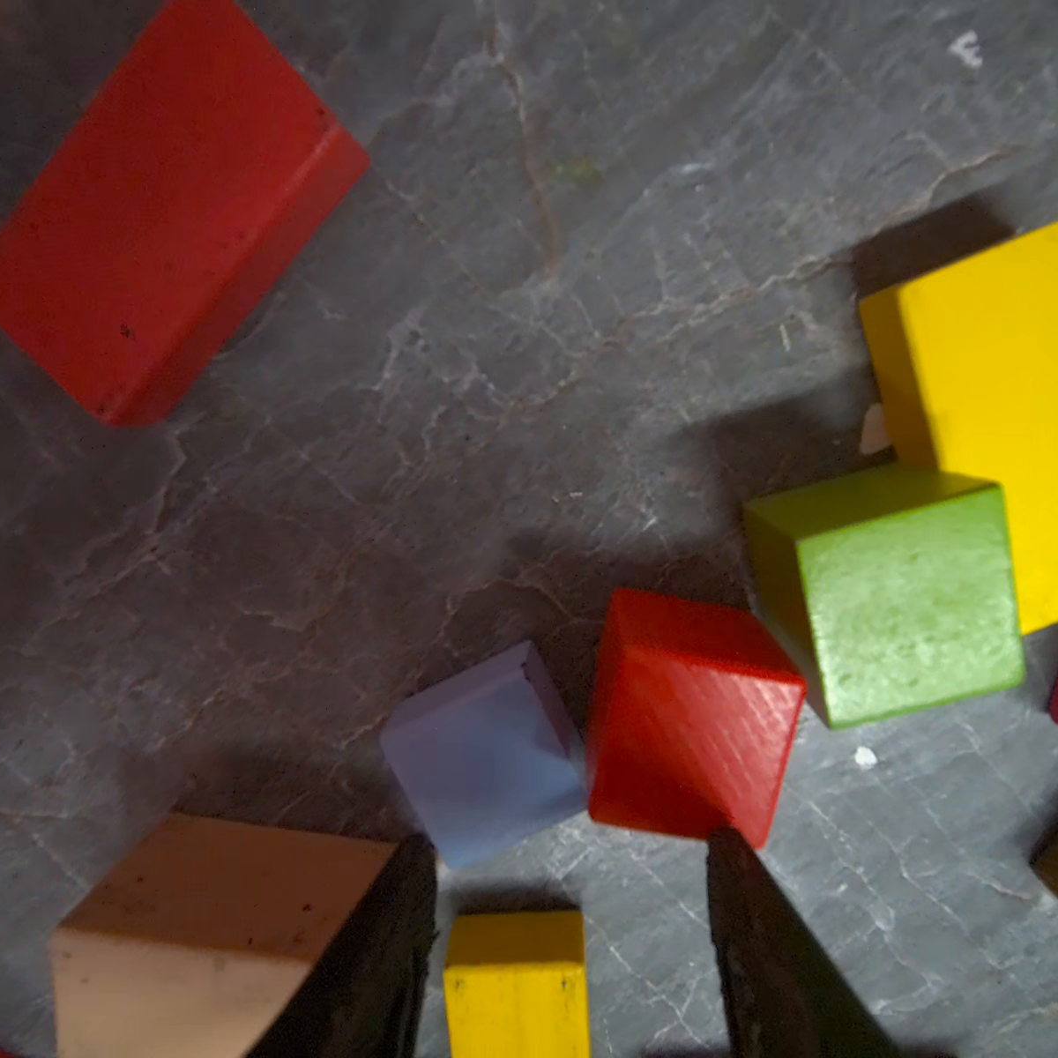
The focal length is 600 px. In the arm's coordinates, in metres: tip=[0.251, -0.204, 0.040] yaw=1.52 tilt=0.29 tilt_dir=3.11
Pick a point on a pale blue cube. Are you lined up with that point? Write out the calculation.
Pale blue cube: at (485, 756)
Going straight down, the gripper lands at: (572, 801)
Error right in the image ≈ -0.015 m
Error up in the image ≈ 0.009 m
Image right, in the arm's axes = (cos(yaw), sin(yaw)) = (cos(1.52), sin(1.52)) = (0.051, 0.999)
Image up, in the arm's axes = (-sin(yaw), cos(yaw)) = (-0.999, 0.051)
Move = error right × image right + error up × image up = -0.015 × (0.051, 0.999) + 0.009 × (-0.999, 0.051) = (-0.010, -0.015) m
Goal = tip + move = (0.251, -0.204) + (-0.010, -0.015) = (0.241, -0.219) m
Distance to move = √((-0.010)² + (-0.015)²) = 0.018 m
Lined up (within 0.02 m)? 0.018 < 0.02, so yes
